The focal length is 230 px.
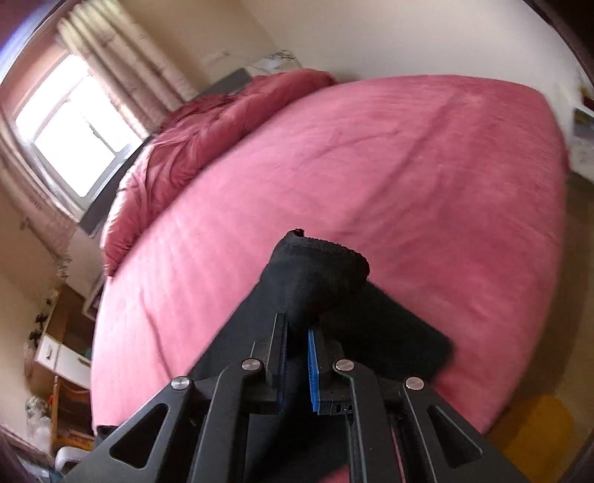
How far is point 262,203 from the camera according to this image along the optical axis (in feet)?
1.48

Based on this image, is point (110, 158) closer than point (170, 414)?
No

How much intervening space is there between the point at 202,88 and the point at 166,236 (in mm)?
1560

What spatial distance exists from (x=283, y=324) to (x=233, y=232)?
361 millimetres

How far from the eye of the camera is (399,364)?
163 mm

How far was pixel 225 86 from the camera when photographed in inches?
55.78

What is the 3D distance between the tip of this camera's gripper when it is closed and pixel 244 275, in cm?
22.8

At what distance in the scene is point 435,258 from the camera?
21.2 centimetres

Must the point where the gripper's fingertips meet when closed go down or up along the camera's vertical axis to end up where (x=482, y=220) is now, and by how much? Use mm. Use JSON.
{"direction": "up", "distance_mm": 82}

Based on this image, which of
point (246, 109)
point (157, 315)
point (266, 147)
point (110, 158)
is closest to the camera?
point (157, 315)

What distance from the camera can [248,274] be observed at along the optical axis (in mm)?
340

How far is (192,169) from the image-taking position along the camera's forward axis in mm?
933

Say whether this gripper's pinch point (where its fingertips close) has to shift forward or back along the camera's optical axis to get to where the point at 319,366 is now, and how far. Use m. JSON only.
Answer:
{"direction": "back", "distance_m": 0.049}

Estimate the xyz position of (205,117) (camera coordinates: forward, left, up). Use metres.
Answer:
(1.139, 0.553, 0.866)

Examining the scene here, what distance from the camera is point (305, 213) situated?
36.0cm

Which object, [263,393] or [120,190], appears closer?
[263,393]

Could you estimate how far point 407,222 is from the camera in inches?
10.13

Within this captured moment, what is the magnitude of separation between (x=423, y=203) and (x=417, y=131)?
0.22 metres

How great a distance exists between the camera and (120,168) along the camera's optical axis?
1.24 m

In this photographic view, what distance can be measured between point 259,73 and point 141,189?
4.821ft

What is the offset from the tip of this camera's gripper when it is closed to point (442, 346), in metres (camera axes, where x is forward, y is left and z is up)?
(0.026, -0.125, -0.039)

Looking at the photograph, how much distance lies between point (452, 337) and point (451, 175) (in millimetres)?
232

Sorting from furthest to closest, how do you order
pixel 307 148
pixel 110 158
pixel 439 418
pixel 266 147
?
pixel 110 158 > pixel 266 147 > pixel 307 148 > pixel 439 418

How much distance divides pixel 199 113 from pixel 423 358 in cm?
167.5

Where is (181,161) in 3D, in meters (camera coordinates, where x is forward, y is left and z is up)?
(0.912, 0.533, 0.454)

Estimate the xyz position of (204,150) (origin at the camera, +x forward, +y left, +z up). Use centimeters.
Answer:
(91.9, 42.2, 50.2)

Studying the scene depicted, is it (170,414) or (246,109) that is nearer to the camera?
(170,414)
